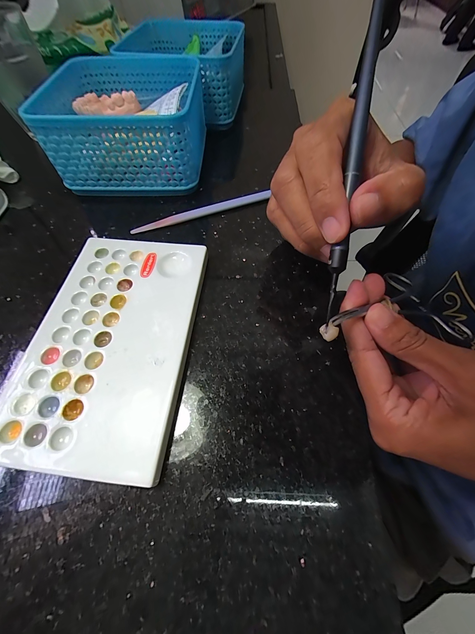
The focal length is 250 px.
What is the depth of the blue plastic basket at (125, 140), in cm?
24.2
